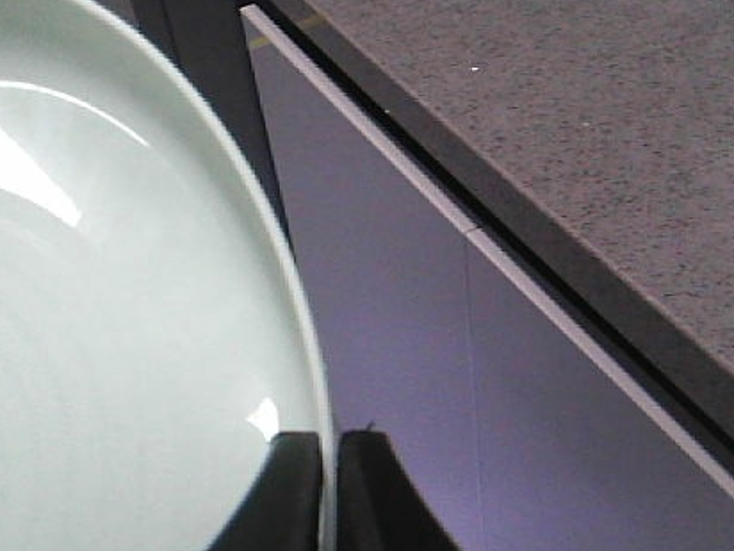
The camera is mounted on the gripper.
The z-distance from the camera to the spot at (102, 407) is 16 cm.
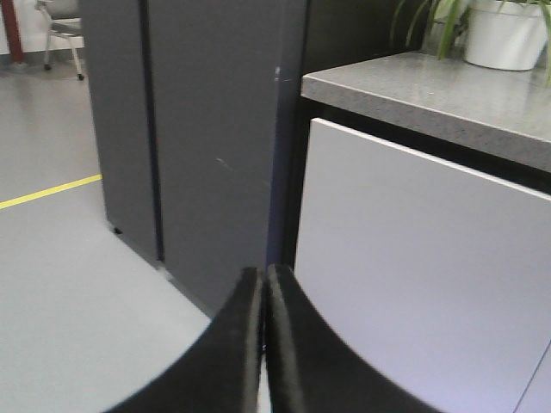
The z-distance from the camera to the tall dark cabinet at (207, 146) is 109 cm.
